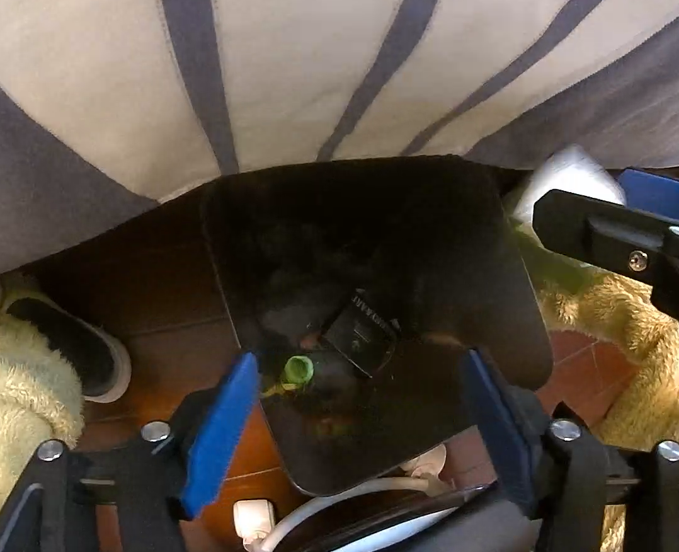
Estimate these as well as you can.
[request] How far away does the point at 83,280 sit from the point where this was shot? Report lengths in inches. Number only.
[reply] 14.7
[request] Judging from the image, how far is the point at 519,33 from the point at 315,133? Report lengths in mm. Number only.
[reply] 89
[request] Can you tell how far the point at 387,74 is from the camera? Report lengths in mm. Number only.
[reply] 108
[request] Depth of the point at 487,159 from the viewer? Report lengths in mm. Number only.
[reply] 240
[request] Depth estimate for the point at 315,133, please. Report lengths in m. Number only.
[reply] 0.151
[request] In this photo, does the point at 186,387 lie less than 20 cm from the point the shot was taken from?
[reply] No.
